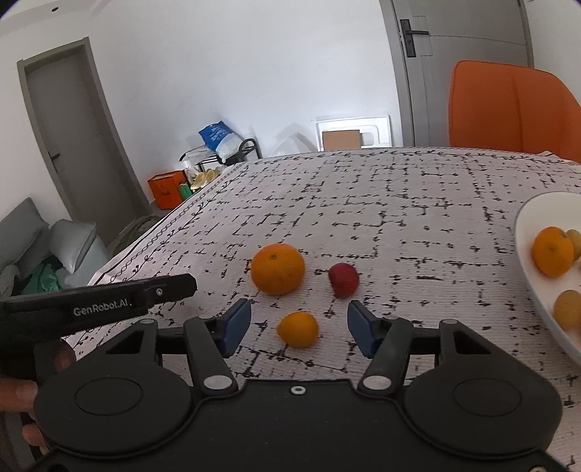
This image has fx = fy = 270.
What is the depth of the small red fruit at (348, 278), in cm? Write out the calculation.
True size: about 2.1 cm
Endpoints: (331, 284), (358, 275)
Size in pixels = sqrt((358 - 331)^2 + (284 - 275)^2) = 28 px
Distance = focal length * true size / size in pixels = 270 * 2.1 / 28 = 20.2 cm
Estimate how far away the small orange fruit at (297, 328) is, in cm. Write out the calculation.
True size: about 2.4 cm
Endpoints: (289, 314), (308, 346)
Size in pixels = sqrt((308 - 289)^2 + (346 - 314)^2) = 37 px
Distance = focal length * true size / size in pixels = 270 * 2.4 / 37 = 17.5 cm
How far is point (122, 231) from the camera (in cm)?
226.9
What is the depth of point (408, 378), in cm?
13.2
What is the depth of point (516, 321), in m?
0.134
